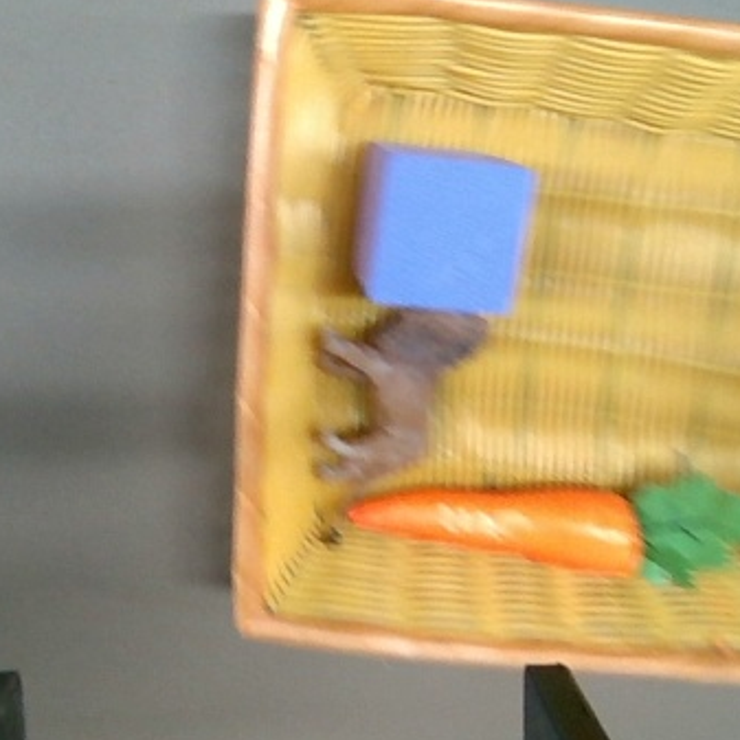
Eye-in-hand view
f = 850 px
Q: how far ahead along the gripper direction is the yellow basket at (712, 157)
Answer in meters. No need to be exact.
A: 0.25 m
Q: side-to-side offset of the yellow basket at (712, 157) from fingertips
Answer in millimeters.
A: right 193 mm
